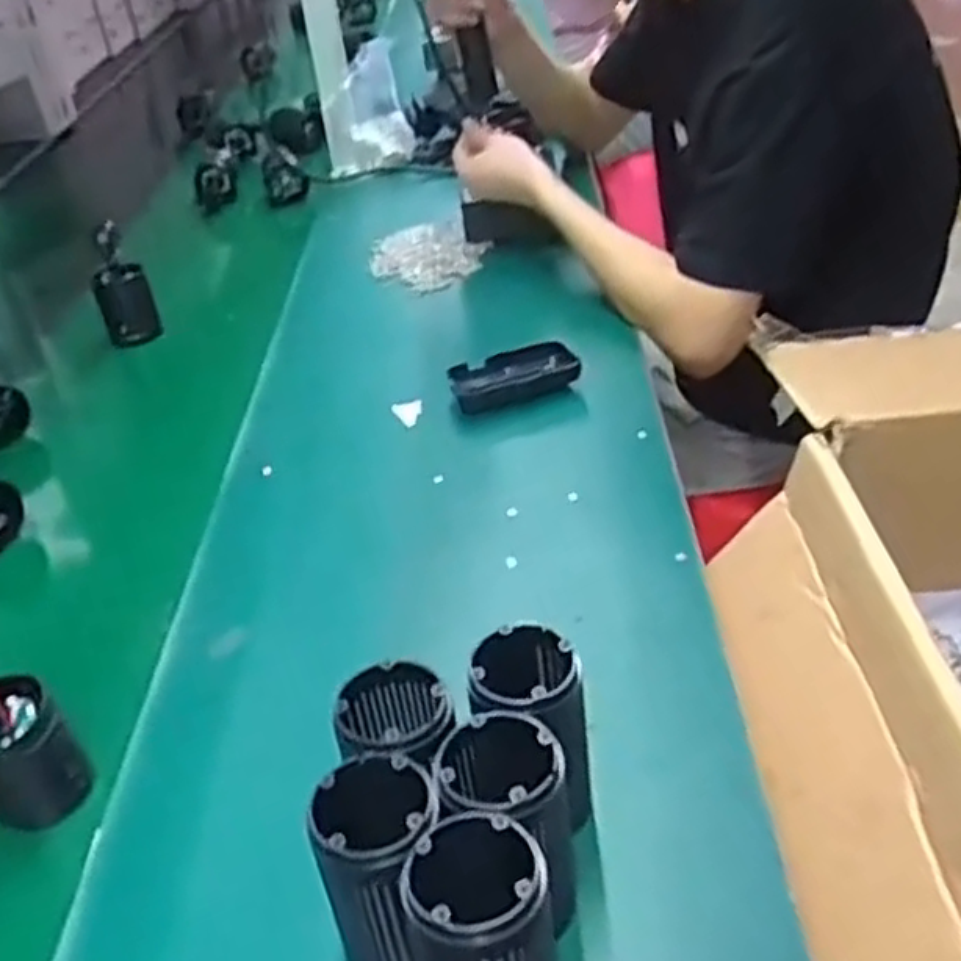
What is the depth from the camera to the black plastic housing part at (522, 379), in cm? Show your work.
Edge pixels: (452, 393), (580, 360)
Real size across the line of sight ≈ 11.1 cm
Size in pixels = √((580 - 452)² + (393 - 360)²) = 132 px
Focal length ≈ 1010 px
Distance = focal length · real size / size in pixels = 1010 · 11.1 / 132 = 84.9 cm
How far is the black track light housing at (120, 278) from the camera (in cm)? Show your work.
Edge pixels: (98, 226), (143, 344)
Real size across the line of sight ≈ 12.7 cm
Size in pixels = √((143 - 98)² + (344 - 226)²) = 126 px
Distance = focal length · real size / size in pixels = 1010 · 12.7 / 126 = 101.8 cm
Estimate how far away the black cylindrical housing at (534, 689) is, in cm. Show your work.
Edge pixels: (470, 662), (592, 802)
Real size across the line of sight ≈ 9.0 cm
Size in pixels = √((592 - 470)² + (802 - 662)²) = 186 px
Distance = focal length · real size / size in pixels = 1010 · 9.0 / 186 = 48.9 cm
